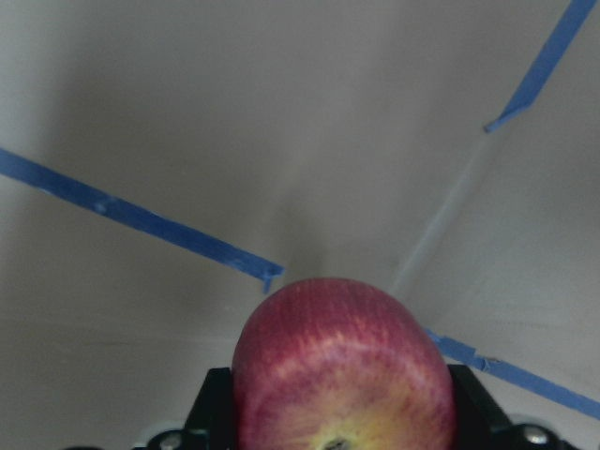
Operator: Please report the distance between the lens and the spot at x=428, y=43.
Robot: It's about 17.6 centimeters away.
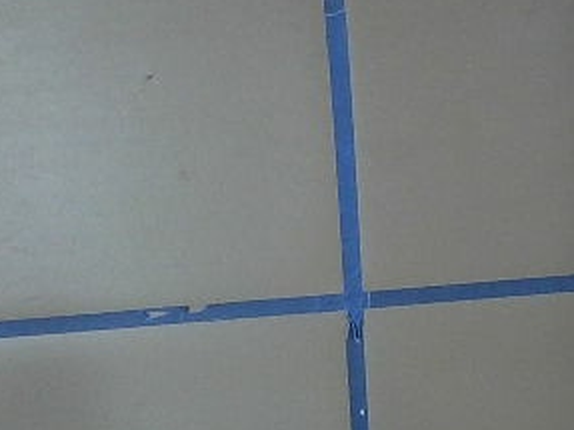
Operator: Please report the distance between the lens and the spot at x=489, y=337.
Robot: It's about 50.8 centimeters away.
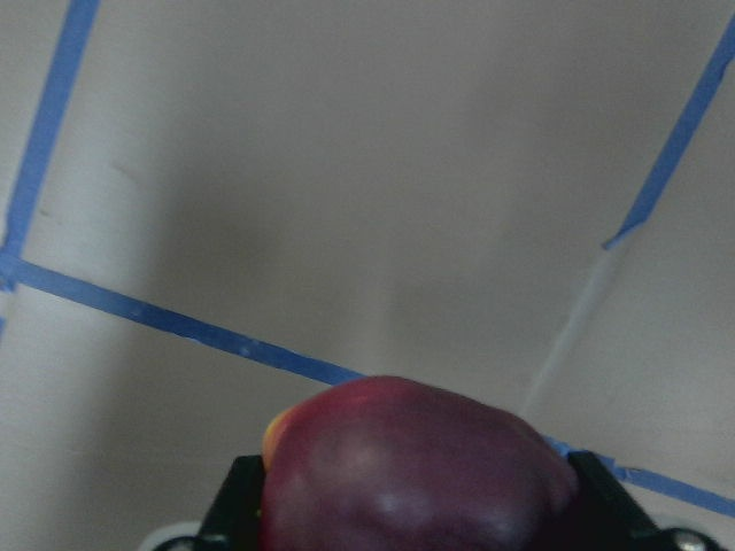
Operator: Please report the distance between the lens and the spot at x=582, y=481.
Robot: It's about 13.4 centimeters away.
